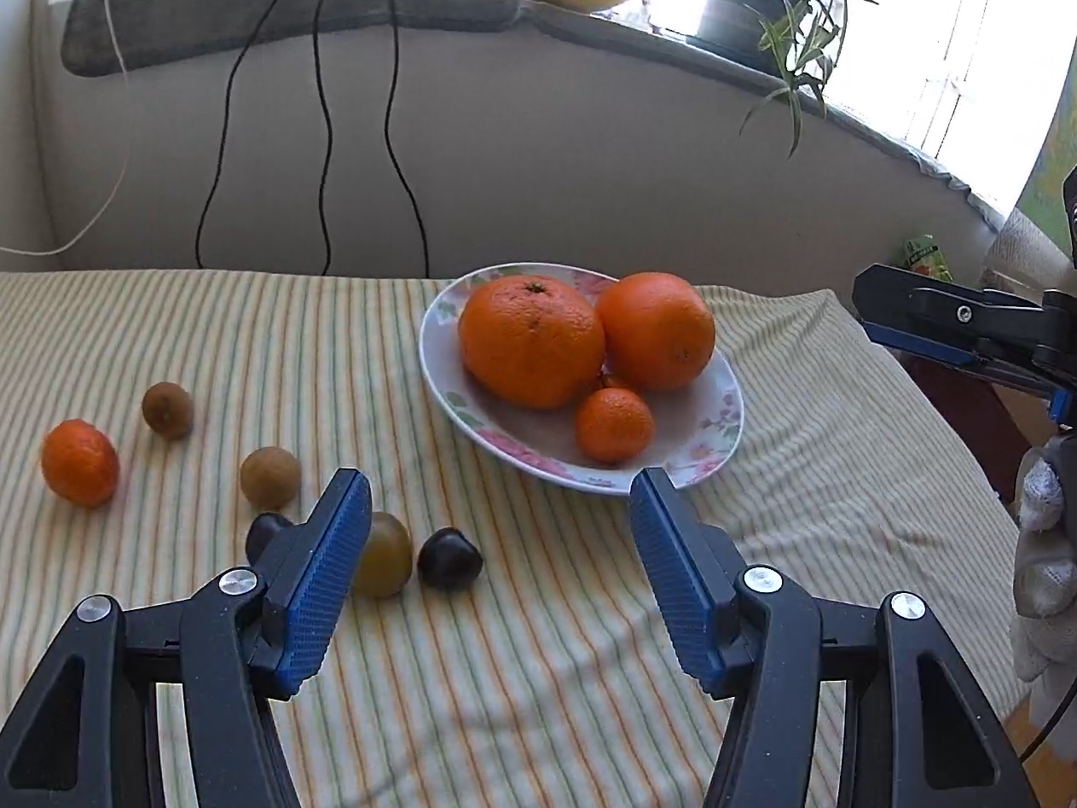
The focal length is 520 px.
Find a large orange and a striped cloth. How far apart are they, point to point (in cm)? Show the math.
Large orange: at (533, 339), depth ≈ 23.5 cm
Striped cloth: at (523, 728), depth ≈ 14.7 cm
Offset across the image ≈ 13.6 cm
Depth offset = 23.5 − 14.7 = 8.8 cm
Total distance = √(offset across the image² + depth offset²) = √(13.6² + 8.8²) = 16.2 cm
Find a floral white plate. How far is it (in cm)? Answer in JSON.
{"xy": [698, 423], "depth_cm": 26.6}
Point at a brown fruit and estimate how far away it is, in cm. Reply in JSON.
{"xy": [272, 473], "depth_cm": 19.3}
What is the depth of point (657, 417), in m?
0.274
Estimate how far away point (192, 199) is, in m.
0.409
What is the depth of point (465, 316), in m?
0.256
